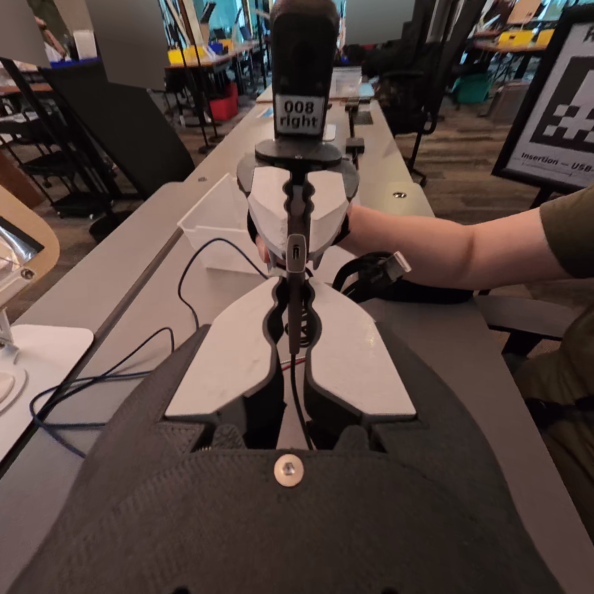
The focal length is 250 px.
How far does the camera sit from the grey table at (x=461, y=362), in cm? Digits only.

33.4

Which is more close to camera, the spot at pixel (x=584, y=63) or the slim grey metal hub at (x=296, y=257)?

slim grey metal hub at (x=296, y=257)

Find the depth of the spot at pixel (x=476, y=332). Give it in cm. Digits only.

36.4

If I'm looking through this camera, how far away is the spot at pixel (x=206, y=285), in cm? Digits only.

45.9

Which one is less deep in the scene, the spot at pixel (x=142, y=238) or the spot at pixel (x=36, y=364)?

spot at pixel (x=36, y=364)

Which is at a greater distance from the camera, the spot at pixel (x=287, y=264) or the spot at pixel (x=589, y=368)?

spot at pixel (x=589, y=368)

